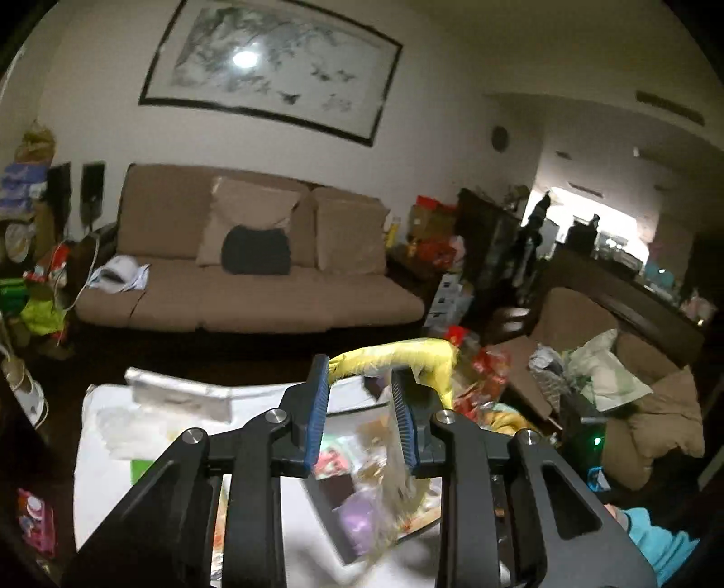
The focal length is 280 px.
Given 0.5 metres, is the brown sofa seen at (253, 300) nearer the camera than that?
no

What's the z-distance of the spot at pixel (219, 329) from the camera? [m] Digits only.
1.05

